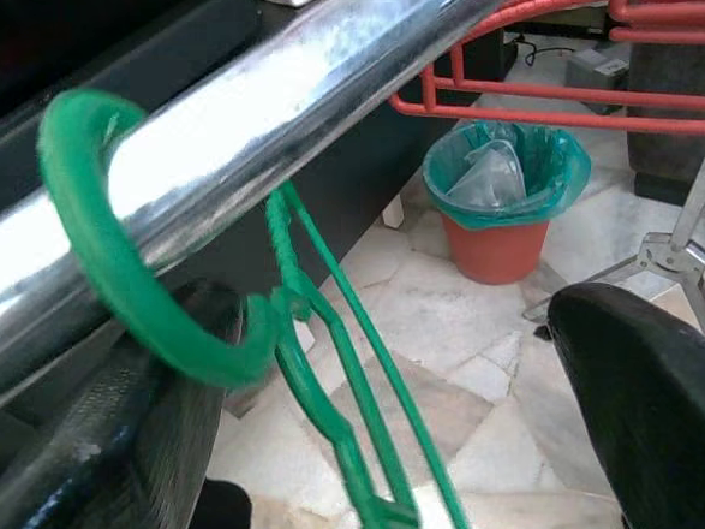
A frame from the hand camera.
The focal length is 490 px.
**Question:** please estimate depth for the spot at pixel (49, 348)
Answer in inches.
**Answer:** 2.6 in

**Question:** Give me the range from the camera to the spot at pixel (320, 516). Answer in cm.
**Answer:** 80.3 cm

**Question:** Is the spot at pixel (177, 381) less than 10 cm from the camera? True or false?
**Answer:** true

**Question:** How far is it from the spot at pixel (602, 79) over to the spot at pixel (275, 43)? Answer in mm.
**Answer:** 1368 mm

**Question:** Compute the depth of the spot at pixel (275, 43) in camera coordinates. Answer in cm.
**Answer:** 8.3 cm

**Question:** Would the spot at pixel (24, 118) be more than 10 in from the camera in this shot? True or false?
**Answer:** true

